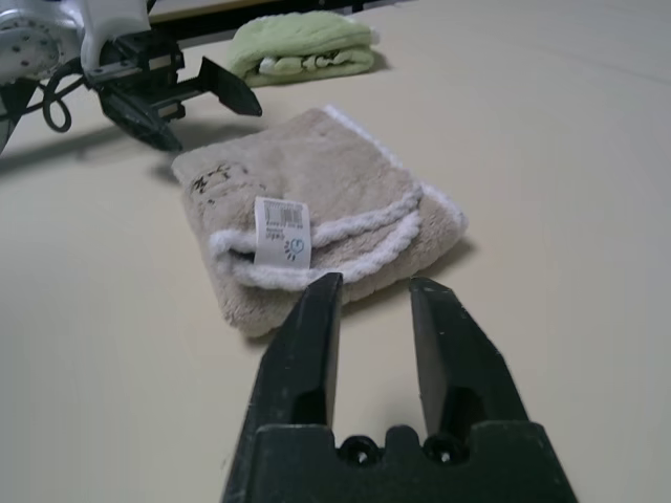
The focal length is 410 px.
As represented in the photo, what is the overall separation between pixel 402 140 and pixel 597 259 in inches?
6.60

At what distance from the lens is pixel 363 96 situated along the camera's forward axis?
1.315 ft

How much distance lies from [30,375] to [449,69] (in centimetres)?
45.0

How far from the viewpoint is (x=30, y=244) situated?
0.261 meters

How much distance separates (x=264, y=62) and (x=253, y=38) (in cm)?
5.4

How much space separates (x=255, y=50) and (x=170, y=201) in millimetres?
234

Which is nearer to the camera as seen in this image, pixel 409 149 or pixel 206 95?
pixel 409 149

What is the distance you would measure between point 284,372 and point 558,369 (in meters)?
0.140

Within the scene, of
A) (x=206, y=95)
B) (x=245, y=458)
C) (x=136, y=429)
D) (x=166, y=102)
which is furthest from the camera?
(x=206, y=95)

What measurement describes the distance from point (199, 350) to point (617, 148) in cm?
31.9

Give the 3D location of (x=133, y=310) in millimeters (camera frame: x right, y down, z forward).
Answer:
(-102, 29, 213)

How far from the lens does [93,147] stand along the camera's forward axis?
361 mm

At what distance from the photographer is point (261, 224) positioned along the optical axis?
6.68 inches

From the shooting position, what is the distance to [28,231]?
0.273 meters

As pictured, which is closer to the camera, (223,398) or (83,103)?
(223,398)

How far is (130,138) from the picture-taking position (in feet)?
1.203

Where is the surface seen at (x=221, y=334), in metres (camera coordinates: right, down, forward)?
(-0.052, 0.038, 0.198)

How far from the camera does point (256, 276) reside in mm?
168

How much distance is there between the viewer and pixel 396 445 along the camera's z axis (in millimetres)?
63

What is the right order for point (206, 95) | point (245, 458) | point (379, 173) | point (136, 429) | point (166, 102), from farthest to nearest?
point (206, 95)
point (166, 102)
point (379, 173)
point (136, 429)
point (245, 458)

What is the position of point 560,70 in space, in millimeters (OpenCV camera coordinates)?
(240, -193, 424)

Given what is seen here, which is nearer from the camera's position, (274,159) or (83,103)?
(274,159)

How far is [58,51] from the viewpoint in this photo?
0.987ft
